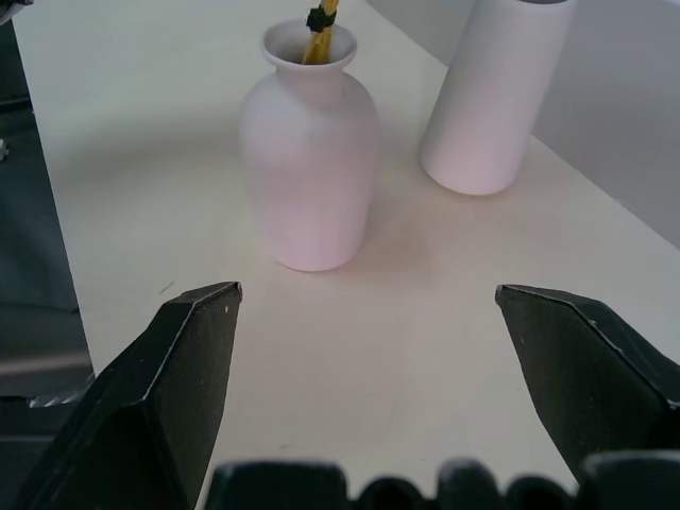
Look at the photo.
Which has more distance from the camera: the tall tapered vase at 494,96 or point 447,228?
Between point 447,228 and the tall tapered vase at 494,96, the one lying at greater depth is point 447,228.
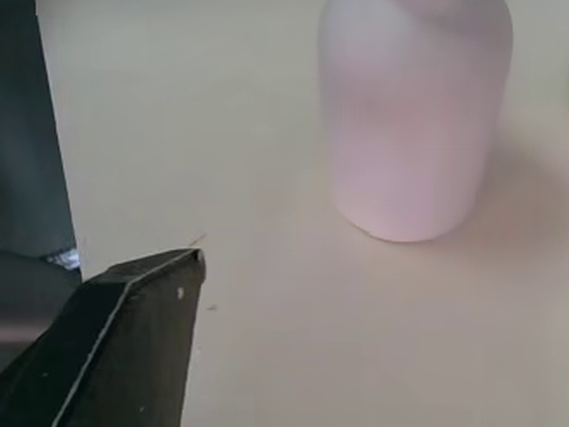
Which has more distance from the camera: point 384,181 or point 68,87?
Between point 68,87 and point 384,181, the one lying at greater depth is point 68,87.
